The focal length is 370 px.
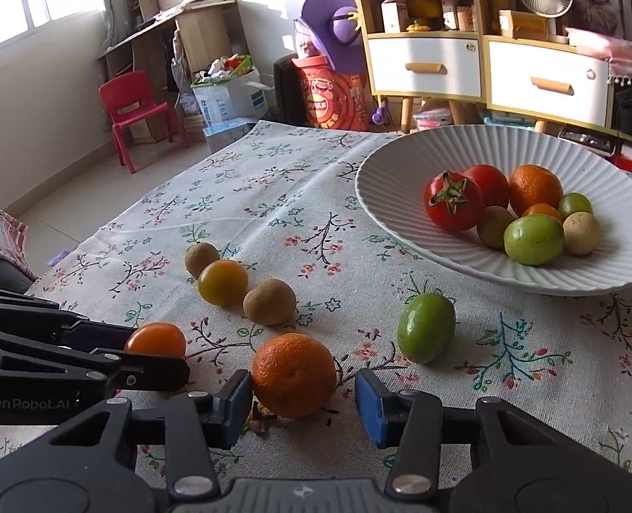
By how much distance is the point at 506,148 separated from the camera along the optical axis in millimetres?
266

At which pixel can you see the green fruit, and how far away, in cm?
(427, 328), 15.4 cm

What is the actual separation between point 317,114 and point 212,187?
3.585ft

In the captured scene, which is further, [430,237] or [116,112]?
[116,112]

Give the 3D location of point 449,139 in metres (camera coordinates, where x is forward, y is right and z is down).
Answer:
(0.278, 0.109, -0.097)

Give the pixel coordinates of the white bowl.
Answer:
(628,272)

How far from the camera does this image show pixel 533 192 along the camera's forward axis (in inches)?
7.95

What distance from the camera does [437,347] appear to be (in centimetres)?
15.3

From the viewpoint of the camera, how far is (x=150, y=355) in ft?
0.500

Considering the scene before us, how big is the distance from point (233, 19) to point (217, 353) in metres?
1.860

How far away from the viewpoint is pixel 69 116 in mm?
1820

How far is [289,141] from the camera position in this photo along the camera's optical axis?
447 millimetres

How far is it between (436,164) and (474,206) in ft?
0.284

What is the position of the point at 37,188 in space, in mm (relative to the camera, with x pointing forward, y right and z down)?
(1742, -1662, -455)

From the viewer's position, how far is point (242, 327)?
20.2 cm

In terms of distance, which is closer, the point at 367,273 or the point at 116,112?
the point at 367,273

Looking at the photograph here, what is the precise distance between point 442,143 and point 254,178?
182 mm

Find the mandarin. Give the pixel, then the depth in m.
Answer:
[293,374], 0.139 m

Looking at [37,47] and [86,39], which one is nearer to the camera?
[37,47]

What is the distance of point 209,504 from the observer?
0.046 m
